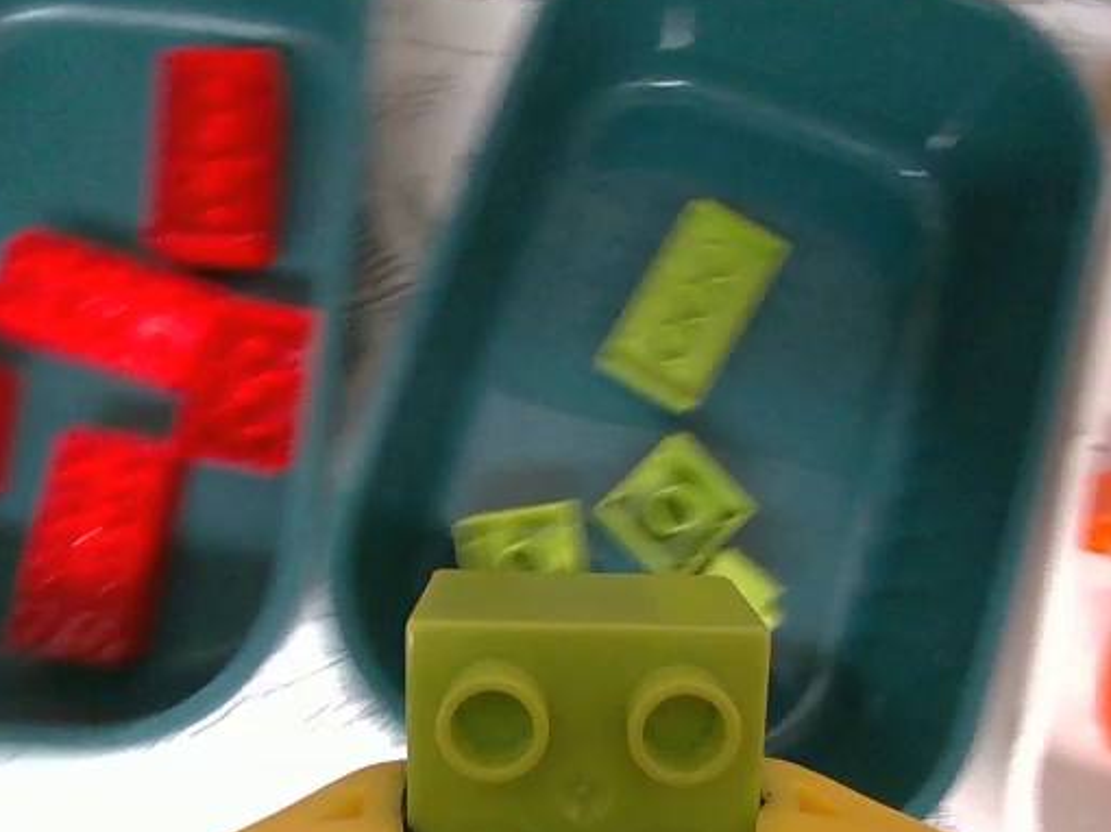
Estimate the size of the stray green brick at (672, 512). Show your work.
True size ≈ 3.6 cm
Endpoints: (632, 553), (719, 467)
Size in the image = √((719 - 632)² + (553 - 467)²) = 122 px
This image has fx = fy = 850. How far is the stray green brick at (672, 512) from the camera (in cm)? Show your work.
Distance = focal length × true size / size in the image = 850 × 3.6 / 122 = 25.1 cm
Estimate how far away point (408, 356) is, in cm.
20.9
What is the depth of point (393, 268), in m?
0.279
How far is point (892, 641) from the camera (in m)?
0.243
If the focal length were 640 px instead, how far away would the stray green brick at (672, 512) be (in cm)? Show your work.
Distance = focal length × true size / size in the image = 640 × 3.6 / 122 = 18.9 cm
